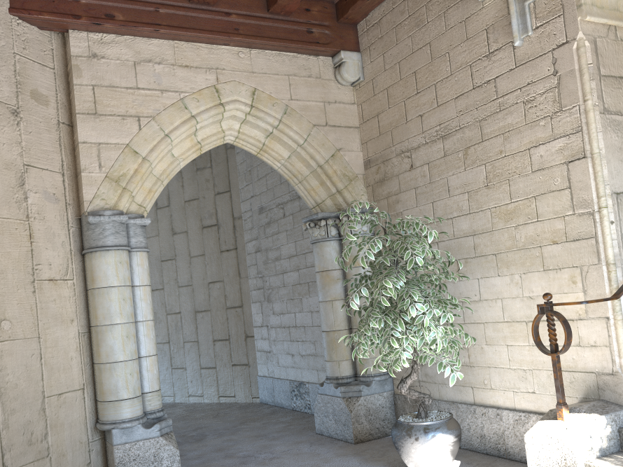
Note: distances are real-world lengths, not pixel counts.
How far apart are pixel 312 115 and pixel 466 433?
252cm

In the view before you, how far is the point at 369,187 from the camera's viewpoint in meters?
4.85

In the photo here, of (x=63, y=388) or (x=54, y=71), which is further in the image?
(x=54, y=71)

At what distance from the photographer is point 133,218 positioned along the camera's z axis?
408 cm

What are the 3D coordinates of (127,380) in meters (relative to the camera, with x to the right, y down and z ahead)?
(-1.13, 0.90, 3.75)

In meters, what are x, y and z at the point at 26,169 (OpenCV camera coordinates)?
(-1.67, -0.38, 3.63)

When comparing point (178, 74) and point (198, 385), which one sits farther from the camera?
point (198, 385)

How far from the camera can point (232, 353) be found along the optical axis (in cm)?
711

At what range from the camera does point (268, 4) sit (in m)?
4.52

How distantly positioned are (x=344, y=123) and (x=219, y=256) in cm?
296

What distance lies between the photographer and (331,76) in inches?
192

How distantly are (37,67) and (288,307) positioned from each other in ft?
10.7

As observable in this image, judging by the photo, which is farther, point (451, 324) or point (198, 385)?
point (198, 385)

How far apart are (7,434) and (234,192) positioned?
4.32m

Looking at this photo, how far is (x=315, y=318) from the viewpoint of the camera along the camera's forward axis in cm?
570

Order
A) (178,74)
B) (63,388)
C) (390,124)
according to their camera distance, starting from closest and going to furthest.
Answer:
(63,388) < (178,74) < (390,124)

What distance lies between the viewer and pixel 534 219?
3.47 meters

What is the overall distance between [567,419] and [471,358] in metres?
1.01

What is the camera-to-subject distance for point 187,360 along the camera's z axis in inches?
295

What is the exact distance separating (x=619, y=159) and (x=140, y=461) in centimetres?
319

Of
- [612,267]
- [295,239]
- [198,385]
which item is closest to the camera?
[612,267]

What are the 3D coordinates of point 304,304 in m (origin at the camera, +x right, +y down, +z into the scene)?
(-0.07, 0.67, 5.88)

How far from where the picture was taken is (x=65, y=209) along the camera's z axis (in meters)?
3.88
